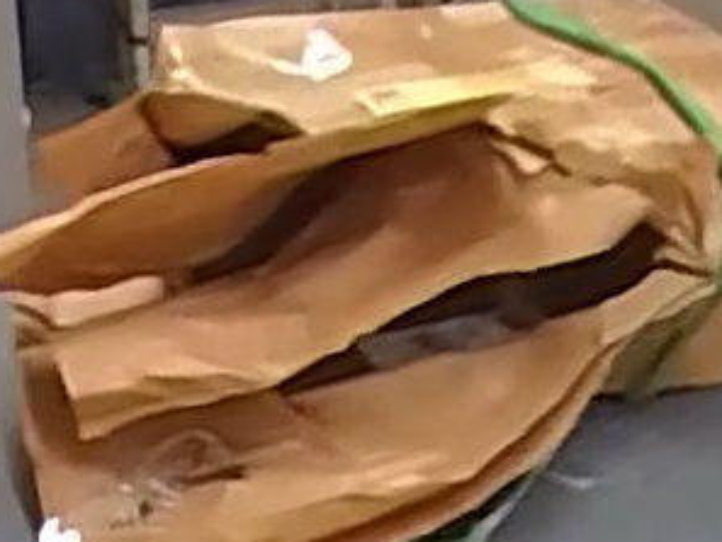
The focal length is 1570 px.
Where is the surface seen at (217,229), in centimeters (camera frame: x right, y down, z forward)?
(-7.6, -2.2, 83.6)

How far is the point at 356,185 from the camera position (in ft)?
2.848

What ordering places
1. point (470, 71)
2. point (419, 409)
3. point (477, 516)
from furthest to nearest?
point (470, 71) > point (419, 409) > point (477, 516)

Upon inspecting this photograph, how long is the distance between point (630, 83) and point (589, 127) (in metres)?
0.061

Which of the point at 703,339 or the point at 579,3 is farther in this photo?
the point at 579,3

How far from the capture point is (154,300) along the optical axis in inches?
33.60

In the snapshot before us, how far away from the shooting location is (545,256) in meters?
0.776

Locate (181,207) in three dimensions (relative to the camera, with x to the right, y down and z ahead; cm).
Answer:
(-8.8, -3.1, 76.3)

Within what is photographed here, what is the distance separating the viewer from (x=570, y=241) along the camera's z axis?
77.5 cm

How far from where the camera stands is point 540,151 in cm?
79.6

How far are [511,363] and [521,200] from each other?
8.4cm

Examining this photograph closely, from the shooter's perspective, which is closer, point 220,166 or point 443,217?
point 220,166

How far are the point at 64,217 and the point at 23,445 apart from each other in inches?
5.23

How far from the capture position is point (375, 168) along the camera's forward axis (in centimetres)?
84.3

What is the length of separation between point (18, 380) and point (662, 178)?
1.157 ft

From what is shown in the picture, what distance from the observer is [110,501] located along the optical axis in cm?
74.2

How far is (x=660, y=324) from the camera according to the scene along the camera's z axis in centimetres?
80.7

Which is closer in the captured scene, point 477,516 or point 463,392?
point 477,516

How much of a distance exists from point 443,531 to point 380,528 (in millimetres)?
43

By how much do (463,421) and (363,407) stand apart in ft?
0.186

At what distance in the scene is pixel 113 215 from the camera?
0.741 m

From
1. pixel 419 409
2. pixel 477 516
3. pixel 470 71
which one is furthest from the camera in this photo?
pixel 470 71

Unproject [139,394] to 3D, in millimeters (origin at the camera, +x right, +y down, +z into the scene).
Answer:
(-106, 60, 755)
